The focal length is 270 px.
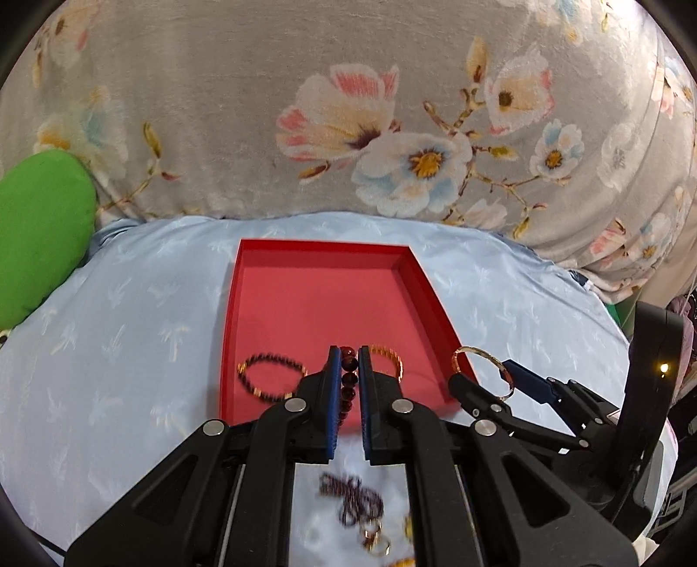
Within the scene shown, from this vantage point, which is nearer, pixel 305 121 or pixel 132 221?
pixel 305 121

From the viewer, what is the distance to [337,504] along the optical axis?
0.546 ft

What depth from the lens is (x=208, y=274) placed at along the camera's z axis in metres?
0.32

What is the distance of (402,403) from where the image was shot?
0.251 feet

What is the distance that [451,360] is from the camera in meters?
0.28

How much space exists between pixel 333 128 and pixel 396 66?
140mm

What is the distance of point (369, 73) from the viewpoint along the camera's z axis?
0.29 meters

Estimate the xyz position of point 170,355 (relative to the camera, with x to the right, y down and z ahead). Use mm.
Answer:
(-189, 77, 230)

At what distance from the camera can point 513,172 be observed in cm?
44.4

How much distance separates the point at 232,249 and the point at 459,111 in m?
0.42

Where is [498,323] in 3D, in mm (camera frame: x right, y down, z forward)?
(239, 65, 378)

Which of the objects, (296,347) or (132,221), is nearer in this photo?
(296,347)

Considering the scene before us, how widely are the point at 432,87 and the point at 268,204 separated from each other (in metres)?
0.35

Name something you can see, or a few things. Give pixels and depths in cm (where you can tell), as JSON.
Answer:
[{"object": "green cushion", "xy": [39, 236]}, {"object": "dark beaded bracelet", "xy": [270, 377]}, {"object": "grey floral blanket", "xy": [349, 109], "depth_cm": 34.0}, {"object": "large gold bangle", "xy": [484, 362]}, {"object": "small open gold bracelet", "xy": [390, 360]}, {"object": "red tray", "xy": [318, 262], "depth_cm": 37.6}]

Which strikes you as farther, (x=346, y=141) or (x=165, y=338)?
(x=346, y=141)

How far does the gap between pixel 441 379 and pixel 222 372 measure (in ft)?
0.77

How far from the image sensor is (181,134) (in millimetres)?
311

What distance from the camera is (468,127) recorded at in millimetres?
369
